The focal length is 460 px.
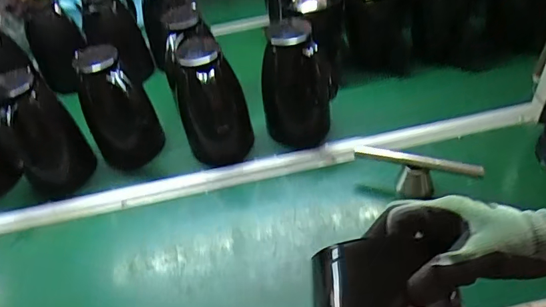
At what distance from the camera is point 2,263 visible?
83.4 centimetres

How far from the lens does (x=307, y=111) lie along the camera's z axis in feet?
3.429

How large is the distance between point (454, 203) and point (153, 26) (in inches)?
36.22

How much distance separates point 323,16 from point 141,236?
551 mm

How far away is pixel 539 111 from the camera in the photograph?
84.4cm

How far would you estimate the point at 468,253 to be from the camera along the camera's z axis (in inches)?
13.42

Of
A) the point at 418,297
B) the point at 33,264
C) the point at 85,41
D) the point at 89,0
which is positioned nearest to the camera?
the point at 418,297

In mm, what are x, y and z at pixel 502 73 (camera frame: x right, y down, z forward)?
(507, -176, 1009)

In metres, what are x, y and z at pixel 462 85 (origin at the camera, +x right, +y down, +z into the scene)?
(0.419, -0.151, 1.011)

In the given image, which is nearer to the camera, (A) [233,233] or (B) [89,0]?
(A) [233,233]

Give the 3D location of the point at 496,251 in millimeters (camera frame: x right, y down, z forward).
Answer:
(167, 73, 340)

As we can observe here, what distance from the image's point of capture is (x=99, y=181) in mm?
892

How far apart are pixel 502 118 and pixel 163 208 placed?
0.659 metres

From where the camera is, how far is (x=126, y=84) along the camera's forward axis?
0.792m

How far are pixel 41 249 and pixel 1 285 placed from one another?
10.5cm

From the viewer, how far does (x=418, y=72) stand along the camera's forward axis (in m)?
1.002

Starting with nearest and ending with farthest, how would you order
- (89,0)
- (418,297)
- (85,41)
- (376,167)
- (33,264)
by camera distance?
(418,297), (376,167), (33,264), (89,0), (85,41)

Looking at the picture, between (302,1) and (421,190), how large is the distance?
44.2cm

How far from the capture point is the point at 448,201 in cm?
37.5

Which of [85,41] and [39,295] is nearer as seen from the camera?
[39,295]

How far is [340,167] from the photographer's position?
0.828 m

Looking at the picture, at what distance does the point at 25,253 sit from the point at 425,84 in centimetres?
88.3

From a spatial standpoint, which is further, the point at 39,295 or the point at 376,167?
the point at 39,295
